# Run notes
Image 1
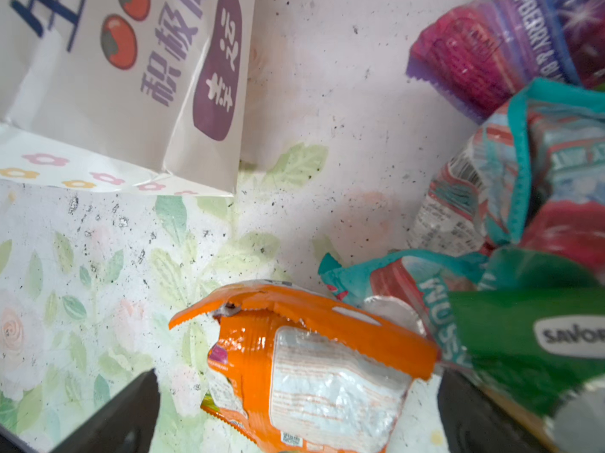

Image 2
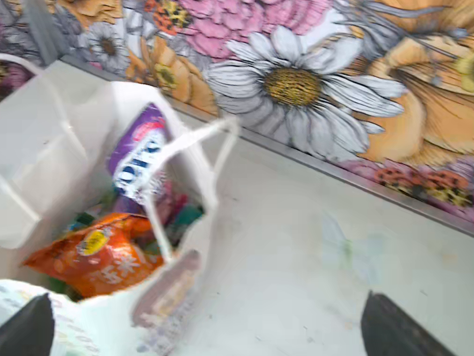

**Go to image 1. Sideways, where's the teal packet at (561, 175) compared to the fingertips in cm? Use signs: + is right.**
8.2

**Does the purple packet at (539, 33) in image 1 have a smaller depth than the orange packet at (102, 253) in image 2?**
yes

